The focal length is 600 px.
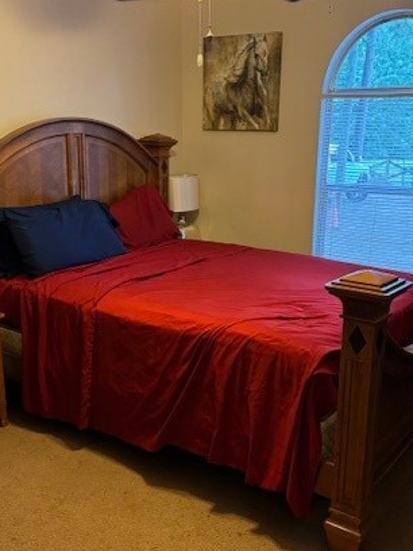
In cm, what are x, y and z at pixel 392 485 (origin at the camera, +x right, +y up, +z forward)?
(74, -83, 234)

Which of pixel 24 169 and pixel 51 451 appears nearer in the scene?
pixel 51 451

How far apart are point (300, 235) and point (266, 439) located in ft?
7.71

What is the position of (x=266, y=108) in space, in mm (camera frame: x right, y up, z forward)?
(428, 1182, 4321)

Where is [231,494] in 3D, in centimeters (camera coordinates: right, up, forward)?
(11, -93, 249)

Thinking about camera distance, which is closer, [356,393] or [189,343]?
[356,393]

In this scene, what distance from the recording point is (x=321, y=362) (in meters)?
2.10

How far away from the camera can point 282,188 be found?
436cm

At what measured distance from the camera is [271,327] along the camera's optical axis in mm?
2329

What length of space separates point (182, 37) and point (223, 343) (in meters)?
3.15

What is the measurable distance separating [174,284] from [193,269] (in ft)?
1.21

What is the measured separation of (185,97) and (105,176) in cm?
113

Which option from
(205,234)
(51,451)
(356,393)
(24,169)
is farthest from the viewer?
(205,234)

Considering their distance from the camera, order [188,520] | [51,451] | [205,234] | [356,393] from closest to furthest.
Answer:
[356,393] < [188,520] < [51,451] < [205,234]

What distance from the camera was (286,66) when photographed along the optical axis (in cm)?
420

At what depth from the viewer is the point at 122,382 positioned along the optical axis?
2659mm

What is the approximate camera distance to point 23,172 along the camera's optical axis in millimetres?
3513

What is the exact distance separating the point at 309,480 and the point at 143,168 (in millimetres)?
2808

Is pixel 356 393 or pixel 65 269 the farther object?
pixel 65 269

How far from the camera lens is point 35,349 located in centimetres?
298

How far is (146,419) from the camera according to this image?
259cm

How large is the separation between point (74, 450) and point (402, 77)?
2995mm

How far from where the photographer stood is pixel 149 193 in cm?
420
